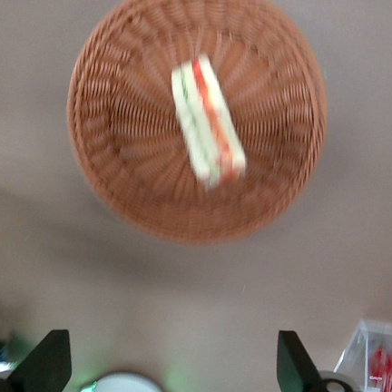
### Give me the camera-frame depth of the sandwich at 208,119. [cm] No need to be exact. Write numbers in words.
thirty-six centimetres

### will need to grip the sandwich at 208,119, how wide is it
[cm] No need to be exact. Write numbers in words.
five centimetres

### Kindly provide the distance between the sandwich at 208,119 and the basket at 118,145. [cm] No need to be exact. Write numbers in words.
fifteen centimetres

